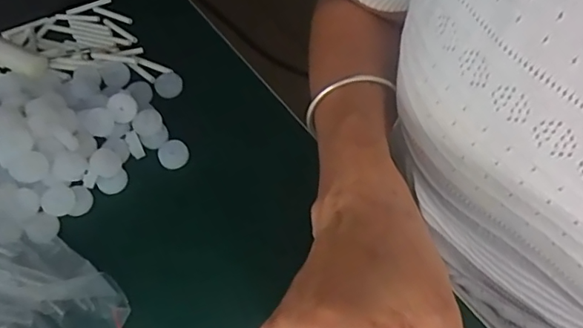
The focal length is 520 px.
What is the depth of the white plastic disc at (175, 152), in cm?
37.5
